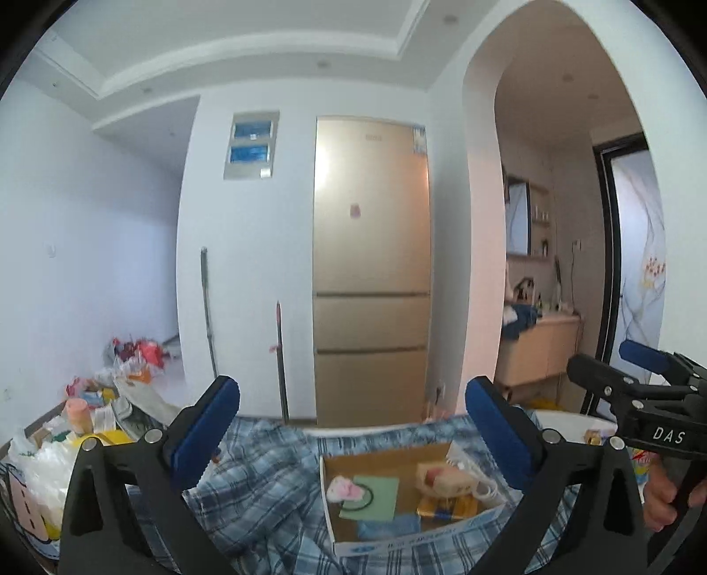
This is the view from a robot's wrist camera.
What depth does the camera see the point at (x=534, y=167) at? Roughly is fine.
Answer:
174 cm
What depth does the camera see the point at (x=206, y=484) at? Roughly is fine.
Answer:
26 cm
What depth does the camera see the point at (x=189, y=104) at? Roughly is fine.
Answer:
147 cm
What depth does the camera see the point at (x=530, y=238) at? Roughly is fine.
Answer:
178 cm
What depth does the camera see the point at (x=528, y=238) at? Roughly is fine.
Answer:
179 cm
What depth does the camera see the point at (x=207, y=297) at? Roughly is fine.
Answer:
156 cm
